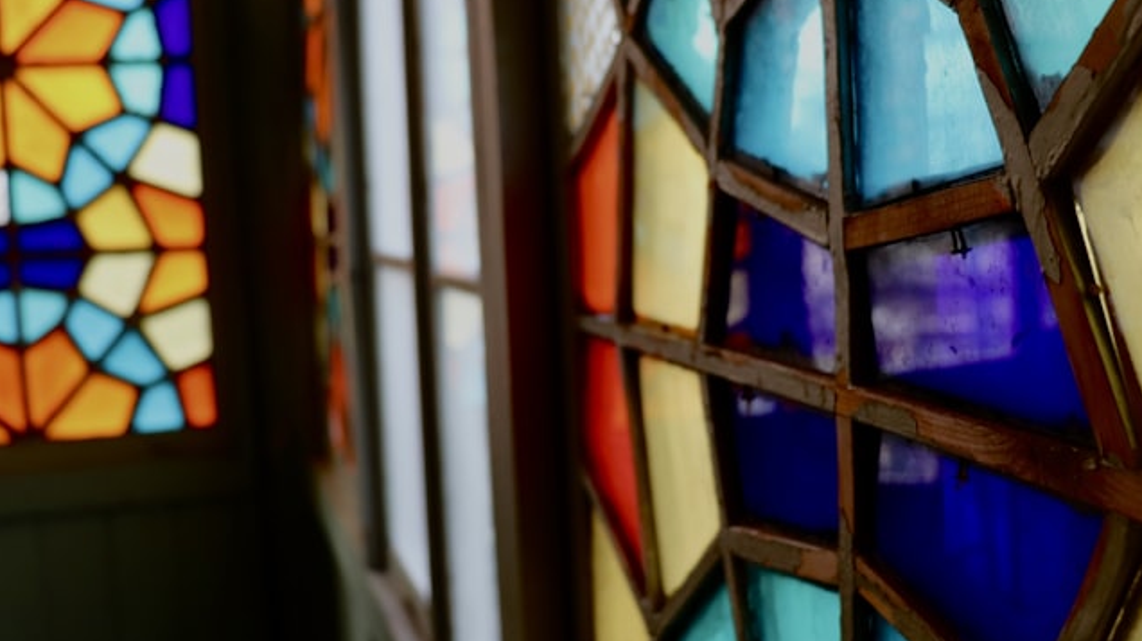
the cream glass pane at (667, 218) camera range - 127 cm
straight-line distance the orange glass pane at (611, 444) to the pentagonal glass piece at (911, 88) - 50 cm
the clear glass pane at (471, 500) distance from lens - 183 cm
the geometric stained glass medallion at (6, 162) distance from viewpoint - 314 cm
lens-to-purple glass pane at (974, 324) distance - 94 cm
